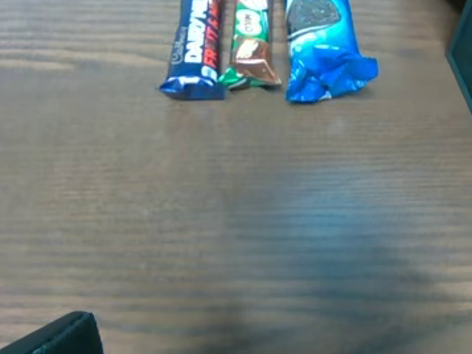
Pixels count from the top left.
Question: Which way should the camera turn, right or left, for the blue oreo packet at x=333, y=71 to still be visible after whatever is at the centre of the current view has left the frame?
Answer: right

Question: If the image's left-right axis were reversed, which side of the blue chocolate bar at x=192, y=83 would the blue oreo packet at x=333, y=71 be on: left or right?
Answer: left

